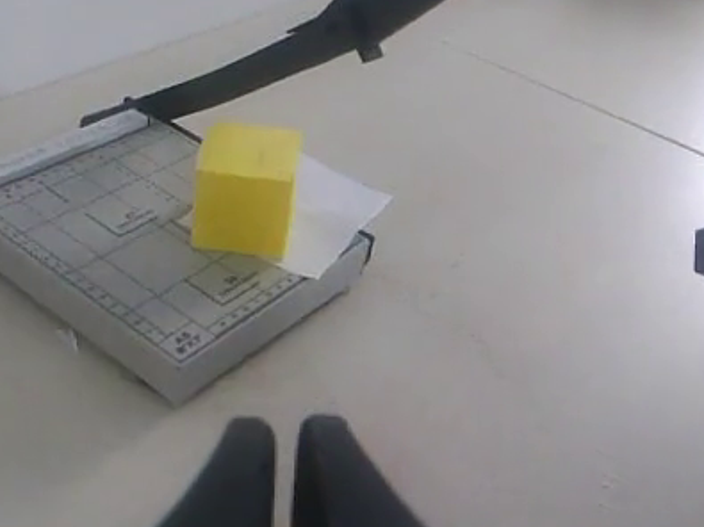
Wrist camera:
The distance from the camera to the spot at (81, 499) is 43.2 centimetres.
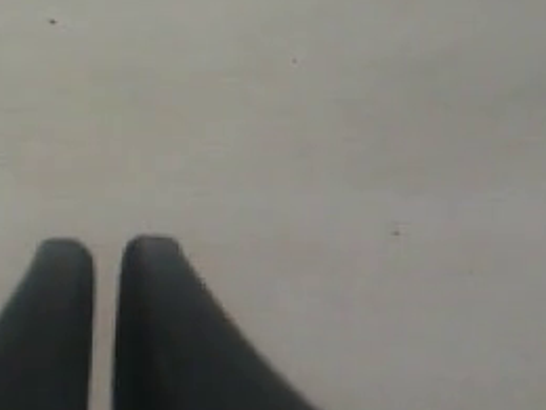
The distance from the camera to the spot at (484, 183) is 42.0 centimetres.
